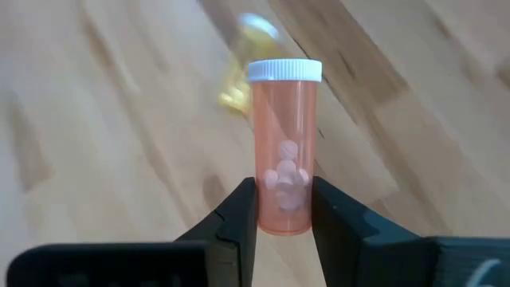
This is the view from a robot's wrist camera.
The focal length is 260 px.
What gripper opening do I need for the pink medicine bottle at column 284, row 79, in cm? 2.2
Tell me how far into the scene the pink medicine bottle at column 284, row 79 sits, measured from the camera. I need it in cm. 8.8
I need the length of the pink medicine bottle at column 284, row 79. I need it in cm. 6.2
